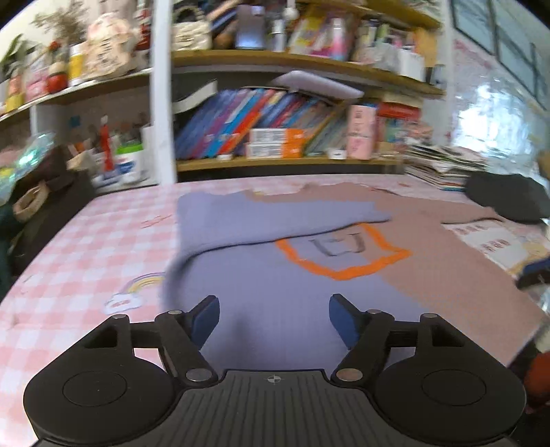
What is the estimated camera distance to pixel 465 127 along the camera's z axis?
1187 mm

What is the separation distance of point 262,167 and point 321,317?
1.798 ft

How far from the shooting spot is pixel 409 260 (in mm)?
264

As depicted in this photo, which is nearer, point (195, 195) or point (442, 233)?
point (442, 233)

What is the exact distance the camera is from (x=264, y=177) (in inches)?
24.56

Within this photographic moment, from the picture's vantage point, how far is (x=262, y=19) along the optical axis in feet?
1.633

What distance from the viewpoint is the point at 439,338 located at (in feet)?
0.235

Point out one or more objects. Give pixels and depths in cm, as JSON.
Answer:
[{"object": "sweater", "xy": [309, 275], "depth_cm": 23.8}]

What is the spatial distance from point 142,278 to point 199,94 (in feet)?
1.645

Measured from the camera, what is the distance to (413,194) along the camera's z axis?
551mm

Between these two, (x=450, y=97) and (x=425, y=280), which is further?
(x=450, y=97)

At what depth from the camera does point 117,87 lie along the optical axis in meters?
0.583

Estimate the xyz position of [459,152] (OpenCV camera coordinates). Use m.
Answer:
(0.617, -0.285, 0.661)

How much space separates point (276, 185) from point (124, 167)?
1.340ft

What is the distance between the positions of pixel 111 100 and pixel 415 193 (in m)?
0.991

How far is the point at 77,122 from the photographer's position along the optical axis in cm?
64.6

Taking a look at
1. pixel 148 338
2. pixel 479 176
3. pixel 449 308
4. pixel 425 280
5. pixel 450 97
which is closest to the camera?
pixel 148 338

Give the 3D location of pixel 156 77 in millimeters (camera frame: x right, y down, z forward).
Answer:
(-273, -367, 457)
